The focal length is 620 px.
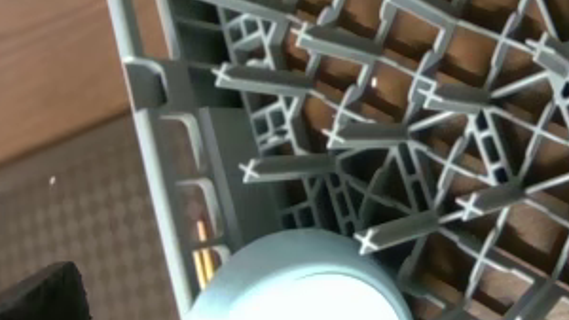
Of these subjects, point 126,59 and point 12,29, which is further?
point 12,29

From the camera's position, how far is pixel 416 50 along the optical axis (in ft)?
1.189

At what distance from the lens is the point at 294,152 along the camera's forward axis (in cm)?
41.2

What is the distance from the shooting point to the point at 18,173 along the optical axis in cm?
57.4

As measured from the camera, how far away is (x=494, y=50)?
0.334 metres

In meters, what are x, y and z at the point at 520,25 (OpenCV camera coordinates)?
(0.131, -0.074, 0.321)

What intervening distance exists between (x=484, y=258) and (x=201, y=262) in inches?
5.97

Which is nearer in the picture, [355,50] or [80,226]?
[355,50]

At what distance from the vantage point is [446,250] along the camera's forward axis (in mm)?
355

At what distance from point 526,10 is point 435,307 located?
7.02 inches

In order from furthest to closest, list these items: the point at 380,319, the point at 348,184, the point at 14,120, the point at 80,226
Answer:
the point at 14,120
the point at 80,226
the point at 348,184
the point at 380,319

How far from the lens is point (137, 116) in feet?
1.176

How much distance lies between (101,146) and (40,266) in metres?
0.119

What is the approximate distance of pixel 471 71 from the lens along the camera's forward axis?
13.55 inches

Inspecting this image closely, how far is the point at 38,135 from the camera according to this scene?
0.564m

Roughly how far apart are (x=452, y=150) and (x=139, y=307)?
0.277 m

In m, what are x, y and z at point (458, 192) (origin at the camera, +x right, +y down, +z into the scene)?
(0.100, 0.019, 0.346)

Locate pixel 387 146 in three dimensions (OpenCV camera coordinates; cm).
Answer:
(6.0, -0.7, 35.1)

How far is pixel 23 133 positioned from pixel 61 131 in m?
0.047

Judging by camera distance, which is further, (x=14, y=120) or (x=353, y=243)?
(x=14, y=120)

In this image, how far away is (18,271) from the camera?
575 mm

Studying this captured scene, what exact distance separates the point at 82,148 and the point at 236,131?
0.580ft

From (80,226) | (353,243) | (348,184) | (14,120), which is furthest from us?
(14,120)
